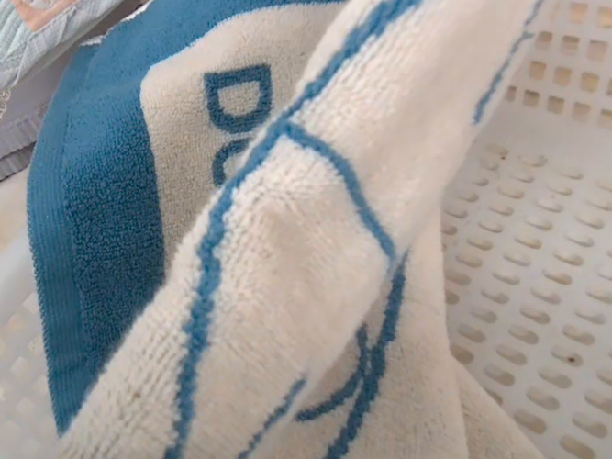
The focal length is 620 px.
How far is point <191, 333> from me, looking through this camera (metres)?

0.108 metres

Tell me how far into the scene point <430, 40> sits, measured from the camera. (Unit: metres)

0.131 metres

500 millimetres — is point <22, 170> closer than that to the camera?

yes

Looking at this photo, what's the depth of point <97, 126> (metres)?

0.229 metres

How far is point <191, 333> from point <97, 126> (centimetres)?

14.6 centimetres

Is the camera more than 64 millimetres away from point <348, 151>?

yes

